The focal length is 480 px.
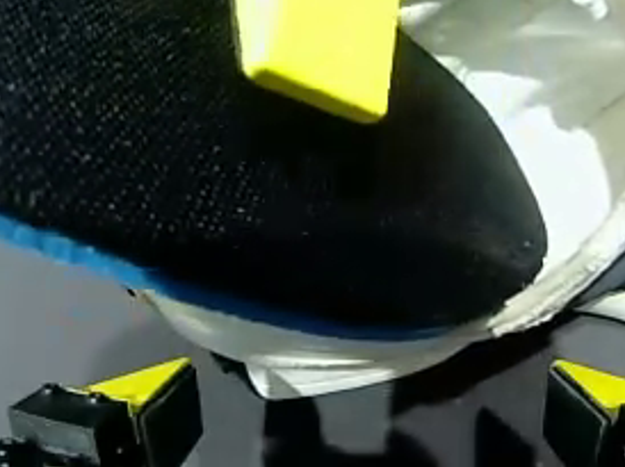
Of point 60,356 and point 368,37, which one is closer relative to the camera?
point 368,37

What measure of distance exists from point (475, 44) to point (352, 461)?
15.1 cm

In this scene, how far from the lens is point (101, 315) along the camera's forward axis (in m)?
0.214

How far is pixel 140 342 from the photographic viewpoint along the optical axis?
20.5 cm

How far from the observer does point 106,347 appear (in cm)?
20.8

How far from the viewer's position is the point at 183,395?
0.100 m

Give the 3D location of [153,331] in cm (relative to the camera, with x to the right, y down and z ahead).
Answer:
(-7.2, 4.4, 20.5)

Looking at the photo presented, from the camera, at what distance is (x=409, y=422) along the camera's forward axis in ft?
0.554

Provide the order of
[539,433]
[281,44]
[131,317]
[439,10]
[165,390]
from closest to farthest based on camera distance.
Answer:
[281,44]
[165,390]
[439,10]
[539,433]
[131,317]

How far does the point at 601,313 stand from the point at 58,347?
0.803 feet

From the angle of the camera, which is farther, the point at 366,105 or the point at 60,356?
the point at 60,356

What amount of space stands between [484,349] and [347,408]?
0.057m

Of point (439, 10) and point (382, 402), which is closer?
point (439, 10)

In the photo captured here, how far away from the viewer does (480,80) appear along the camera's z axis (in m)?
0.137

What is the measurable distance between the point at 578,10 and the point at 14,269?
0.288 meters

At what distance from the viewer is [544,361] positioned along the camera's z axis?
0.164 metres

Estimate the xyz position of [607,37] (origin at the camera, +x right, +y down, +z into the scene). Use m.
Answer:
(0.086, -0.058, 0.115)

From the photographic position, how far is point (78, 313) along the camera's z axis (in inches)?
8.56

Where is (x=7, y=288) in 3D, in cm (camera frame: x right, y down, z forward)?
(-17.4, 3.4, 23.4)

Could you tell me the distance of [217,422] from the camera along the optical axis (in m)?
0.184

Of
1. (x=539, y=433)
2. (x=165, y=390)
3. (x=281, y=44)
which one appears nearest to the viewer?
(x=281, y=44)

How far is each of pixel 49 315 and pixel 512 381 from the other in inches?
8.59
